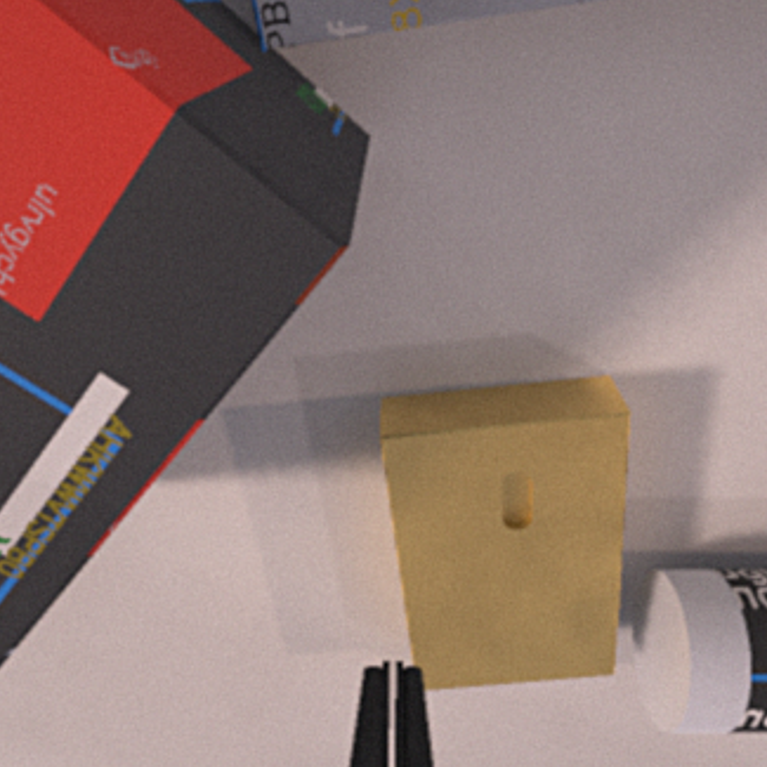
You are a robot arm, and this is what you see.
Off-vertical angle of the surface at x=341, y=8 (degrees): 90°
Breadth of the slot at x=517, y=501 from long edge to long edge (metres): 0.007 m
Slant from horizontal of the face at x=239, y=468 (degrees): 0°
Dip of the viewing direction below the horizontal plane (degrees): 63°
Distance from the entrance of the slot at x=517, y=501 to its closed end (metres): 0.003 m
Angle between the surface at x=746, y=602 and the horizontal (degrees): 80°
